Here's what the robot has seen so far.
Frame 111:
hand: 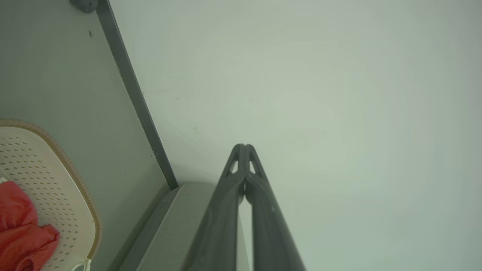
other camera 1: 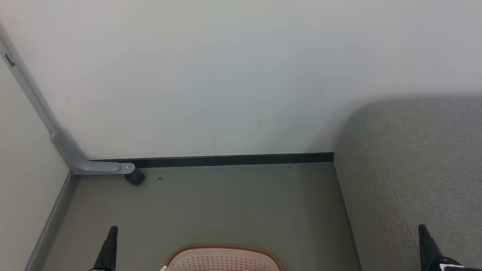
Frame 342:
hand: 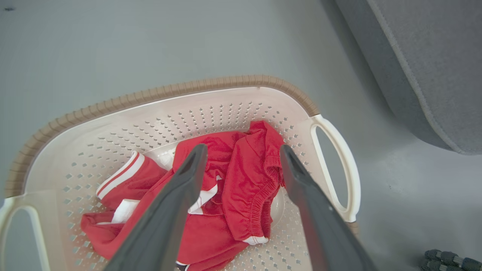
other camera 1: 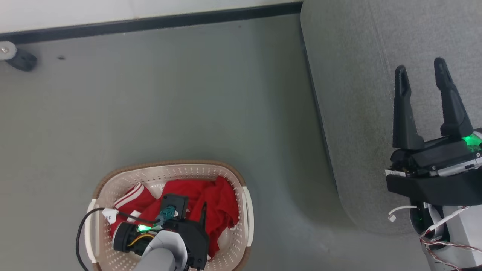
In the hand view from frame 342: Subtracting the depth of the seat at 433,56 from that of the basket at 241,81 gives -5.2 cm.
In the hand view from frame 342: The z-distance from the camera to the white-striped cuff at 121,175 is 23.8 cm.
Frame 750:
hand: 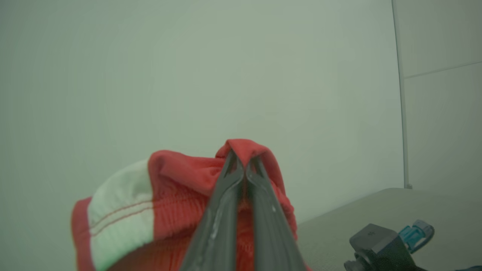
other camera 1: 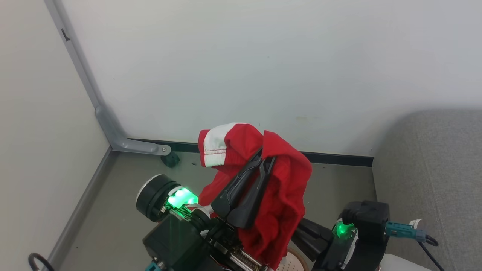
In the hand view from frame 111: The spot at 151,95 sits 61.6 cm from the camera.
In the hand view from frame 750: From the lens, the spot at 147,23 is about 48.9 cm away.
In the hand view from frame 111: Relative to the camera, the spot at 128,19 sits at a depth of 50.0 cm.
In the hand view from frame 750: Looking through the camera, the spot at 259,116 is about 68.1 cm away.
